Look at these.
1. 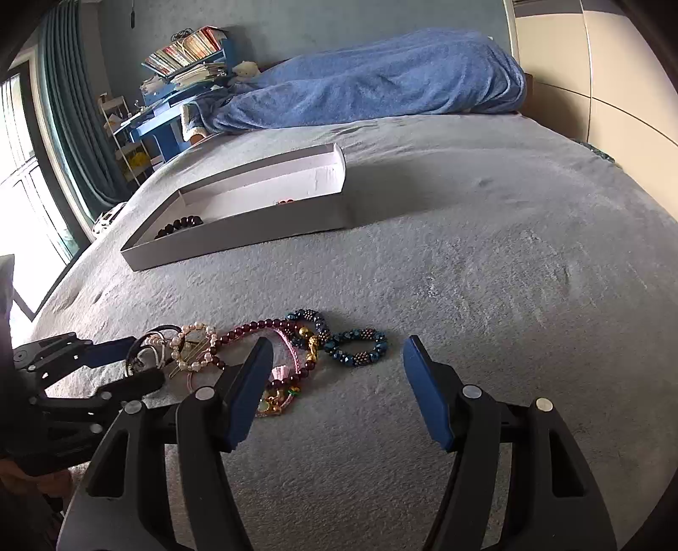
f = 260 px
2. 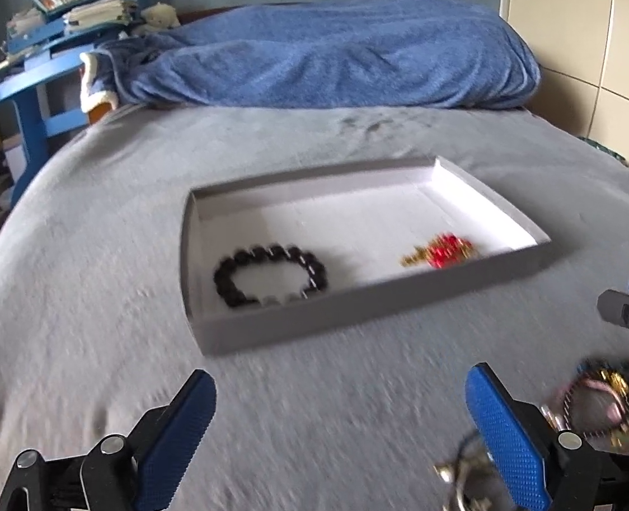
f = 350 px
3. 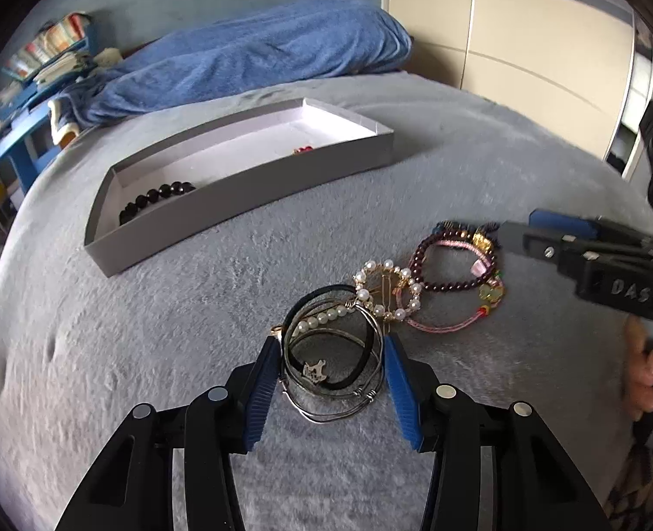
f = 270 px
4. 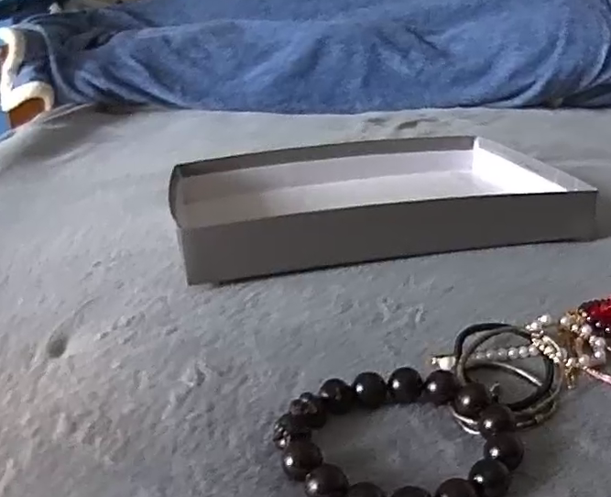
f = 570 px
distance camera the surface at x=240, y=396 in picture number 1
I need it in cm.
7 centimetres
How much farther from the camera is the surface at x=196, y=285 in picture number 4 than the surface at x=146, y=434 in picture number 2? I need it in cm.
27 centimetres
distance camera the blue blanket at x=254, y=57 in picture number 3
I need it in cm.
69 centimetres
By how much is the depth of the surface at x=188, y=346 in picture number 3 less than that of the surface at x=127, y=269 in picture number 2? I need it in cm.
16 centimetres
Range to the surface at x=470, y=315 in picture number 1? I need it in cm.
15 centimetres
